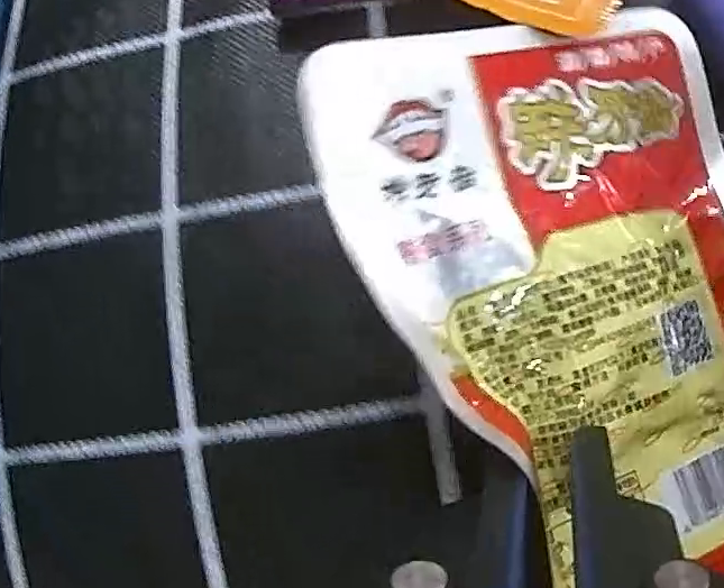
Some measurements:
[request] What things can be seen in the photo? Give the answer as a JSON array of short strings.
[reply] ["red, white and yellow food packet", "black surface with a pale grid", "orange wrapper", "dark gripper fingers"]
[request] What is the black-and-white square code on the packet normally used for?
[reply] Scanning to get information
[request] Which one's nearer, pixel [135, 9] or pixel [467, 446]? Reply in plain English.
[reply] Pixel [467, 446] sits closer.
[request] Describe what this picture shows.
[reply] A gripper is at a shiny red, white and yellow packet with Chinese writing, above a dark surface marked with a pale grid.
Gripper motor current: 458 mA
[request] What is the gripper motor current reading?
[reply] 458 mA
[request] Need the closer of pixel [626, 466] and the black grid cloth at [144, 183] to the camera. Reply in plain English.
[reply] I'd say pixel [626, 466].
